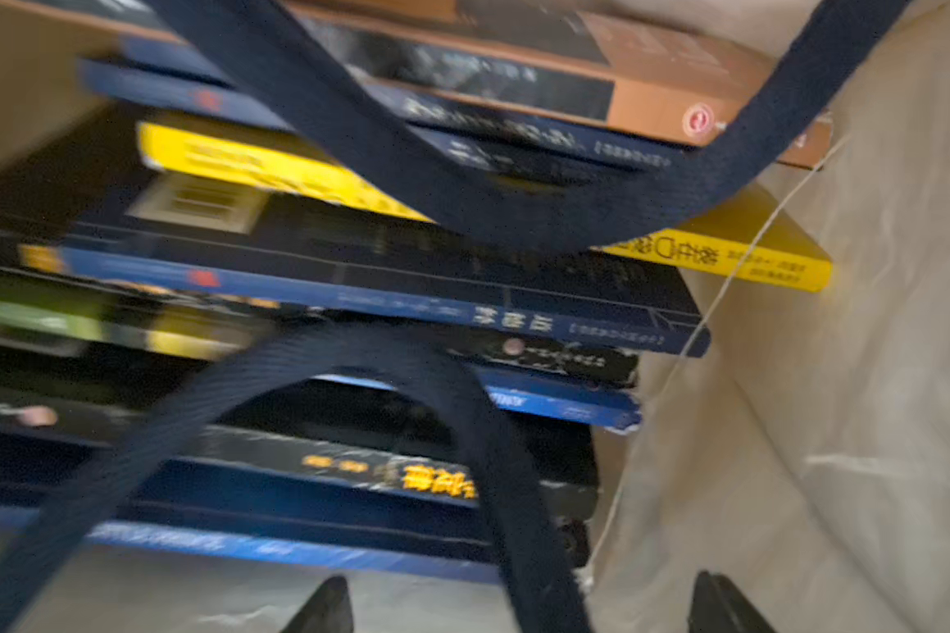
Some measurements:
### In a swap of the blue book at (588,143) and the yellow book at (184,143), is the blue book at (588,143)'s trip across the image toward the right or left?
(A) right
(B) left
B

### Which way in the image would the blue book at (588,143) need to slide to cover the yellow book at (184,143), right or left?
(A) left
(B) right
A

